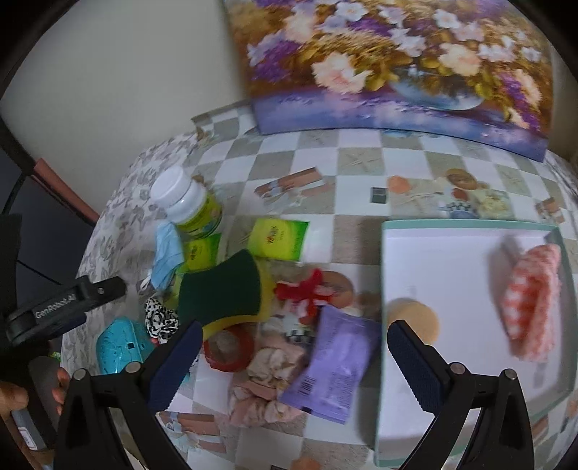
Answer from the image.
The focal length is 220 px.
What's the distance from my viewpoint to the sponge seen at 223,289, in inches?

I'd estimate 8 inches.

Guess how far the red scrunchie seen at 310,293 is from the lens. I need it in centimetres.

Close to 20 centimetres.

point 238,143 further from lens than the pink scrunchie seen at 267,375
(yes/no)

yes

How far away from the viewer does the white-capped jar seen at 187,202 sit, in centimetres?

22 centimetres.

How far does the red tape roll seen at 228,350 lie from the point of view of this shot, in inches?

Its depth is about 9 inches.

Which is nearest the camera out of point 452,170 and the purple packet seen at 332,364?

The purple packet seen at 332,364 is nearer.

